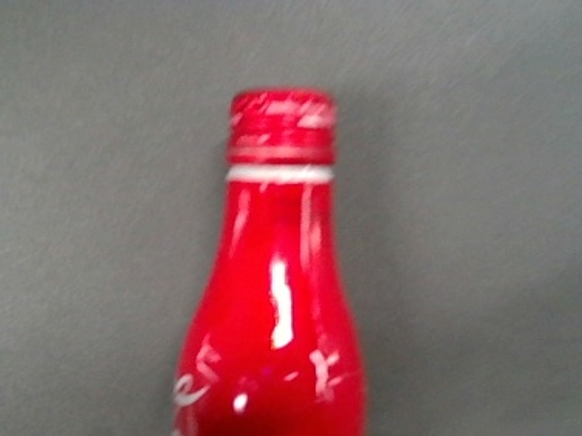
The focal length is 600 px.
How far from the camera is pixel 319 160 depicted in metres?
0.153

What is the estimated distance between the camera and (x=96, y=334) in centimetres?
18.3

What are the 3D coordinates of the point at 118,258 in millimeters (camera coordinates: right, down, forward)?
(-53, 13, 182)

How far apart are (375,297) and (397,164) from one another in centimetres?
4.1

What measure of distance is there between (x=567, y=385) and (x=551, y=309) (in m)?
0.025

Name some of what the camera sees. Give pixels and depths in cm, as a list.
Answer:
- bottle (268,399): 13.9 cm

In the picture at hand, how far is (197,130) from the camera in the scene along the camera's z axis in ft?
0.590

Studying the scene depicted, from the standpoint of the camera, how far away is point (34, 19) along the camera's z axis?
178mm

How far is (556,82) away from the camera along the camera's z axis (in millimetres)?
181

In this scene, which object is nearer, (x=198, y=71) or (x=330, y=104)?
(x=330, y=104)

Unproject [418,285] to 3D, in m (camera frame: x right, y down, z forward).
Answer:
(0.039, 0.021, 0.183)

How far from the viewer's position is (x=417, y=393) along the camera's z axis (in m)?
0.185

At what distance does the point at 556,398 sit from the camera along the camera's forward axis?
186mm

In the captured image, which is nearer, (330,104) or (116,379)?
(330,104)

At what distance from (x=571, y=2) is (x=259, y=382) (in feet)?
0.462

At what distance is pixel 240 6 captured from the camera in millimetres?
178

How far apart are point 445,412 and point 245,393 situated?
78 mm
